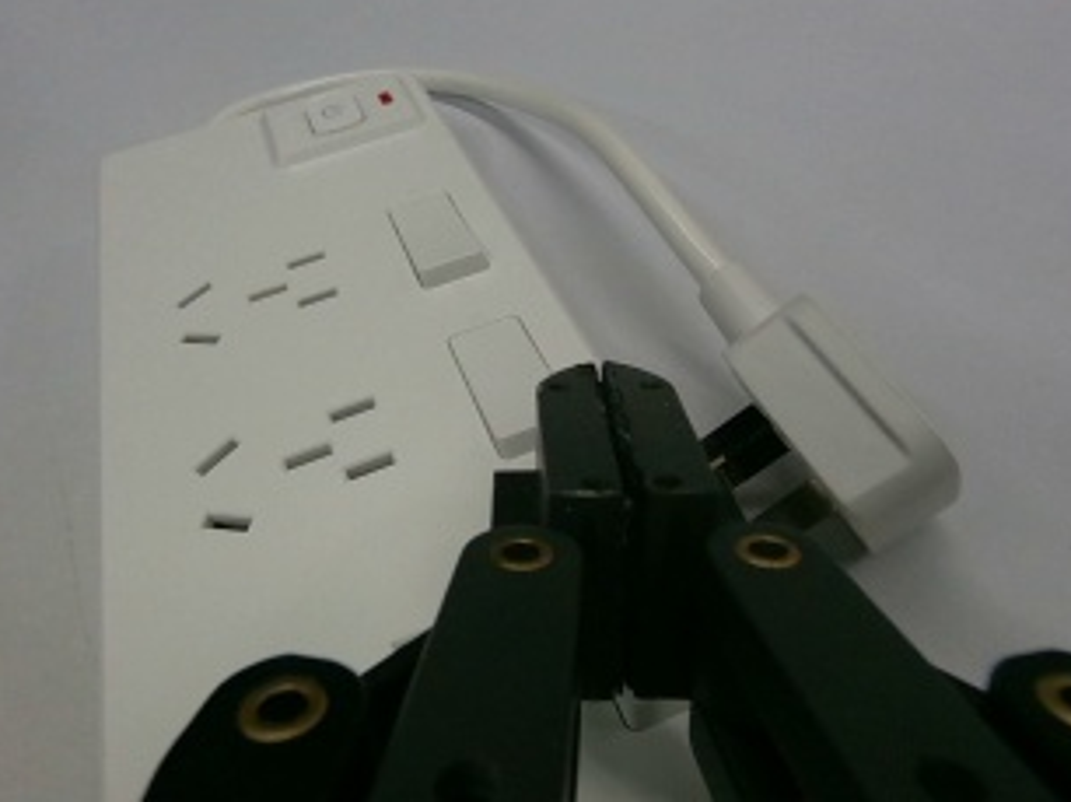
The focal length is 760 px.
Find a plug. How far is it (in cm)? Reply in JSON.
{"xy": [848, 422], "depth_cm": 10.6}
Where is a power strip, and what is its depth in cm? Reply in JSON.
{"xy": [337, 320], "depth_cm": 14.2}
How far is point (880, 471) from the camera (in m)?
0.10
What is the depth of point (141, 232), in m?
0.17
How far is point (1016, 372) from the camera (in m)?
0.15
